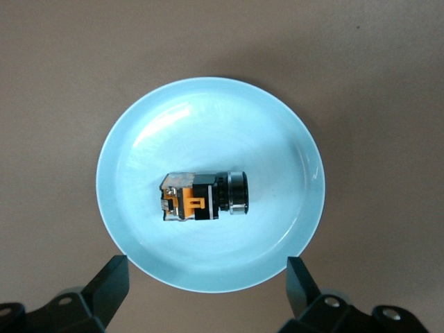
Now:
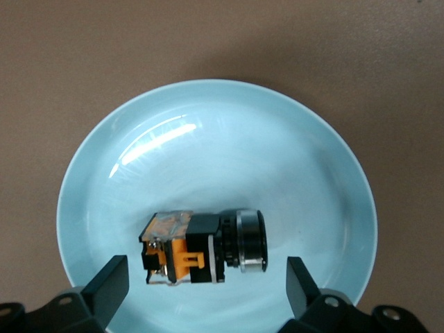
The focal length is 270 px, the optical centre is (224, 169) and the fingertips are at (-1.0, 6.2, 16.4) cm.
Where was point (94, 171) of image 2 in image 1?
[123, 142]
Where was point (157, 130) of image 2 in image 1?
[170, 112]
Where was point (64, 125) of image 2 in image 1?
[101, 106]
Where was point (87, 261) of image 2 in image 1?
[115, 209]
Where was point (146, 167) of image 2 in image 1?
[161, 139]
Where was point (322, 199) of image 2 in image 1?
[289, 167]
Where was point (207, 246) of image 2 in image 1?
[207, 193]
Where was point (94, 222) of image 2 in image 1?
[121, 180]
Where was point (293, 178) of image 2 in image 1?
[269, 150]
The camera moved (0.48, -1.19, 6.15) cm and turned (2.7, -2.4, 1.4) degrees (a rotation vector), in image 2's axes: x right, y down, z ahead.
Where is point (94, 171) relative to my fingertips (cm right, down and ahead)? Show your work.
Same point in image 1: (123, 142)
Lens distortion: small
With the camera's turn undone = (123, 142) rotated by (-2.7, 2.4, -1.4) degrees = (136, 157)
Parallax in x = 136 - 94 = 42 px
Pixels from centre = 136 - 224 = -88 px
Depth = (focal length × move right - pixels from centre × move ahead) / parallax = (270 × 0.48 - (-88) × 6.15) / 42 = (129.6 - (-541.2)) / 42 = 670.8 / 42 = 16.0 cm
Right of the camera = (x - centre x) × depth / focal length = (94 - 224) × 16.0 / 270 = -7.7 cm
Down from the camera = (y - centre y) × depth / focal length = (171 - 169) × 16.0 / 270 = 0.1 cm
Offset = (right, down, depth) - fingertips = (-7.7, 0.1, 16.0) - (-1.0, 6.2, 16.4) = (-6.7, -6.1, -0.4) cm
Is that point where the fingertips would close? no
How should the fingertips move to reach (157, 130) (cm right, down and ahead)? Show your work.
Same point in image 1: (170, 112)
Lens distortion: small
With the camera's turn undone = (170, 112) rotated by (-2.7, 2.4, -1.4) degrees = (181, 127)
Parallax in x = 181 - 157 = 24 px
Pixels from centre = 181 - 224 = -43 px
Depth = (focal length × move right - pixels from centre × move ahead) / parallax = (270 × 0.48 - (-43) × 6.15) / 24 = (129.6 - (-264.45)) / 24 = 394.05 / 24 = 16.4 cm
Right of the camera = (x - centre x) × depth / focal length = (157 - 224) × 16.4 / 270 = -4.1 cm
Down from the camera = (y - centre y) × depth / focal length = (130 - 169) × 16.4 / 270 = -2.4 cm
Offset = (right, down, depth) - fingertips = (-4.1, -2.4, 16.4) - (-1.0, 6.2, 16.4) = (-3.1, -8.6, 0.0) cm
Is that point where the fingertips would close? no
